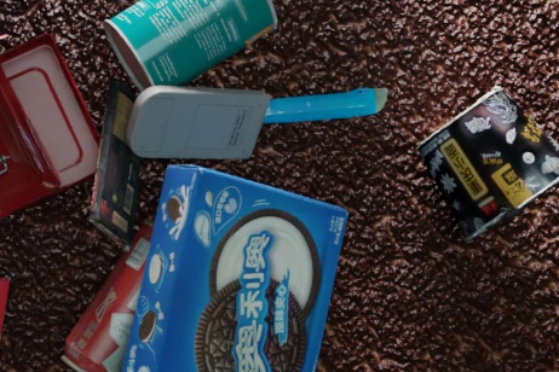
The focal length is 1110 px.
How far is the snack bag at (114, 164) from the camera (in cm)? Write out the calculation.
Edge pixels: (127, 94), (105, 235)
Real span ≈ 14.1 cm
Span in the image = √((127 - 105)² + (235 - 94)²) = 143 px
Distance from the camera = focal length × real span / span in the image = 1110 × 14.1 / 143 = 109.4 cm
